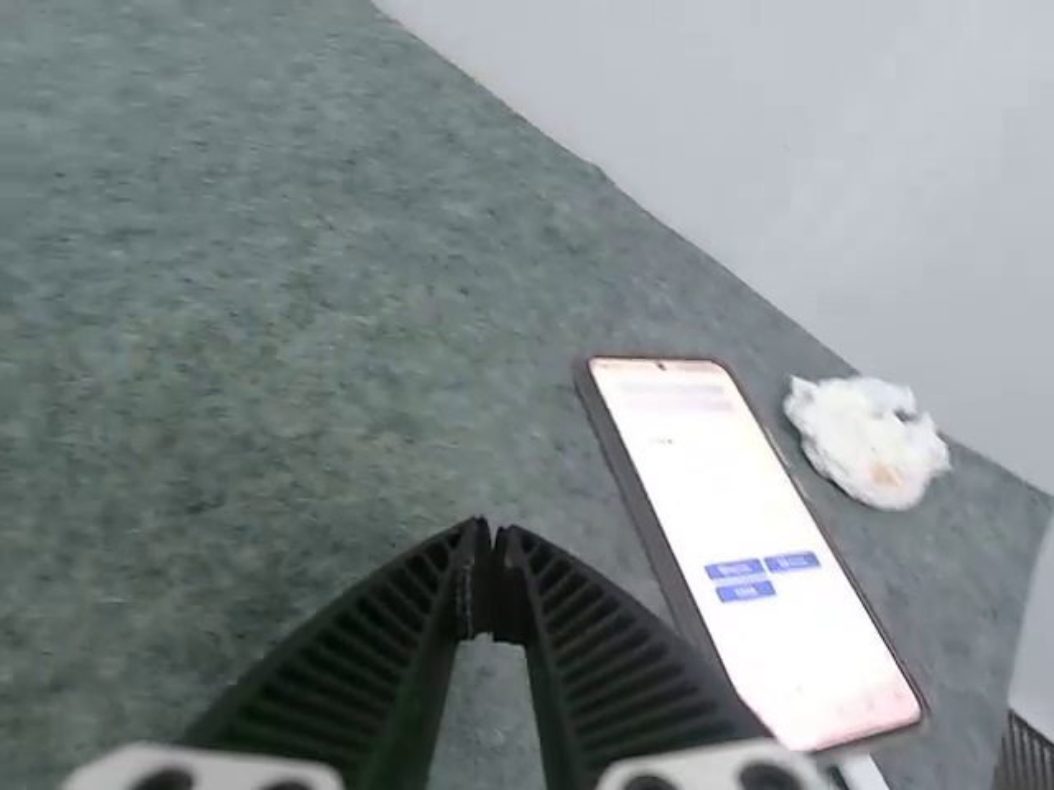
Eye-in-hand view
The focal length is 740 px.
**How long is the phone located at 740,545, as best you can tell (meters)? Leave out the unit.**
0.158

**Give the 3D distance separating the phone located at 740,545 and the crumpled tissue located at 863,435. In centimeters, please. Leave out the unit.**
10.0

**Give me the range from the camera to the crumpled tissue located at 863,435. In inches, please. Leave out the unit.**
12.7

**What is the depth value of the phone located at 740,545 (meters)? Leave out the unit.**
0.261

